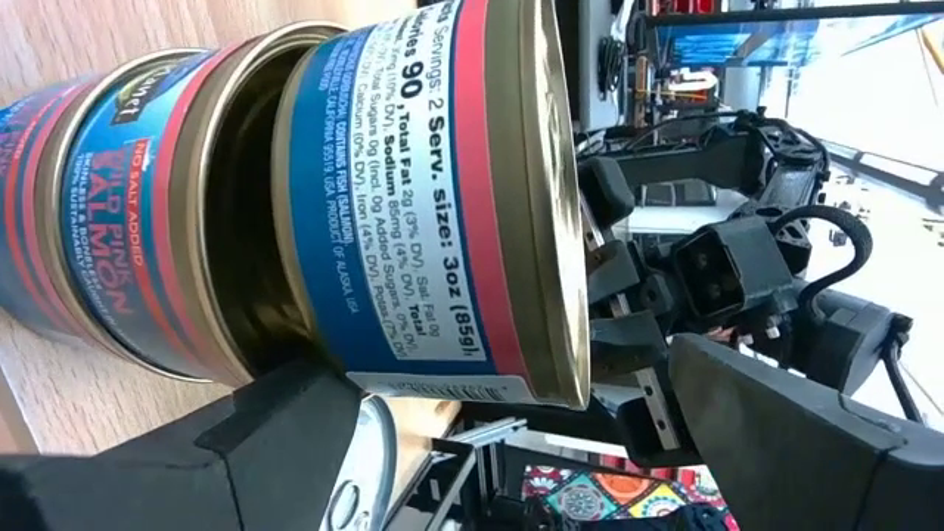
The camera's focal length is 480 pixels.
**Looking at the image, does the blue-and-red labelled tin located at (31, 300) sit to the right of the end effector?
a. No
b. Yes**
a. No

